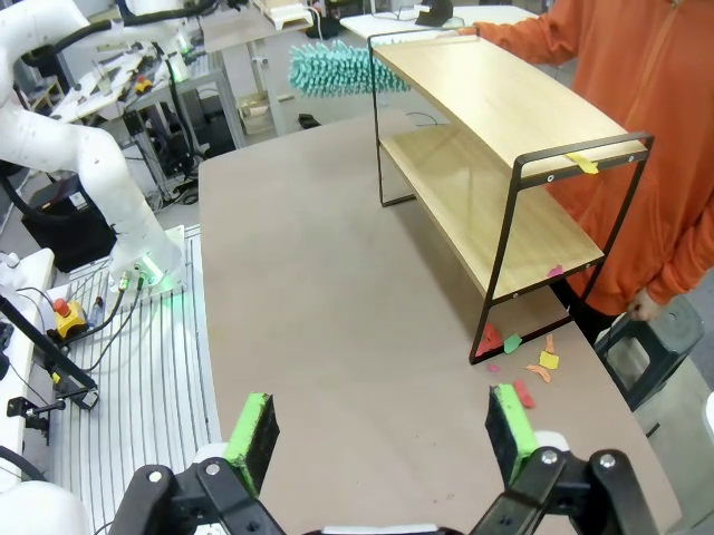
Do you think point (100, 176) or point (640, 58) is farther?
point (100, 176)

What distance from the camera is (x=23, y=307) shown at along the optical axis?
0.889 metres

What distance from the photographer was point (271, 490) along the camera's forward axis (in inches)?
20.00

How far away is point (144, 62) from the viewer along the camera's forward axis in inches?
84.53

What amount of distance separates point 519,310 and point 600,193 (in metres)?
0.225

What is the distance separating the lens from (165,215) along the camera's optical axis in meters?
2.358

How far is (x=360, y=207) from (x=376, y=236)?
94 millimetres

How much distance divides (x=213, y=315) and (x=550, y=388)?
0.583 m

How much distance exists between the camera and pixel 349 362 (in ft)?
2.025

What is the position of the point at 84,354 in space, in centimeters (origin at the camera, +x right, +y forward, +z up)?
(-66.2, 87.7, -19.3)

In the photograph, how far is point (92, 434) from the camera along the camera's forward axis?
716 millimetres

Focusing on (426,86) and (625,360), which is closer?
(426,86)

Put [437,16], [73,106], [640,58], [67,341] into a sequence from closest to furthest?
[640,58] < [67,341] < [437,16] < [73,106]

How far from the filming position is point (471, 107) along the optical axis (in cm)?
39.4

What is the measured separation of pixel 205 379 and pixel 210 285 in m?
0.196

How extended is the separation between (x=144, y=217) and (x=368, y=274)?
52.4 cm

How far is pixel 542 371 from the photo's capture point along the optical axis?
53.5 cm

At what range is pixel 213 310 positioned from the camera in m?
0.738

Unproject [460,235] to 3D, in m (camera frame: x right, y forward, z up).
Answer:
(0.151, 0.519, 0.057)

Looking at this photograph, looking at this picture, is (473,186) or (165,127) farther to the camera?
(165,127)

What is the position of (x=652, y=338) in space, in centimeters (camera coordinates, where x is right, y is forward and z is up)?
(70.9, 74.8, -13.7)

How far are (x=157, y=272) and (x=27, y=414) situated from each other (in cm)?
47.9

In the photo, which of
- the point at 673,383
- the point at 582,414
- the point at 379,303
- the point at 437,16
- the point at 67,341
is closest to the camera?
the point at 582,414
